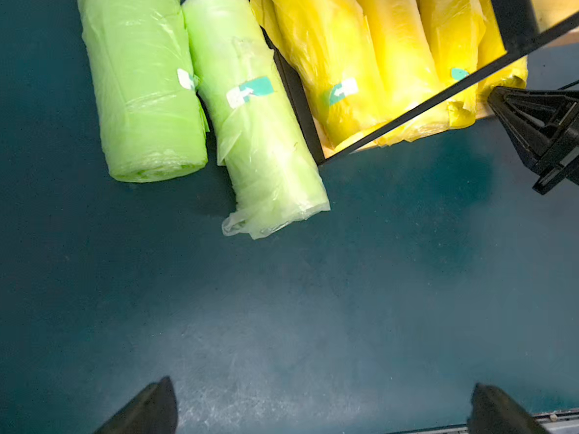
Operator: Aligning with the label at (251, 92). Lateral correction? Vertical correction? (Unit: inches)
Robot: left: 1.7in and up: 2.4in
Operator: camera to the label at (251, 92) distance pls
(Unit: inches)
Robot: about 7.6in
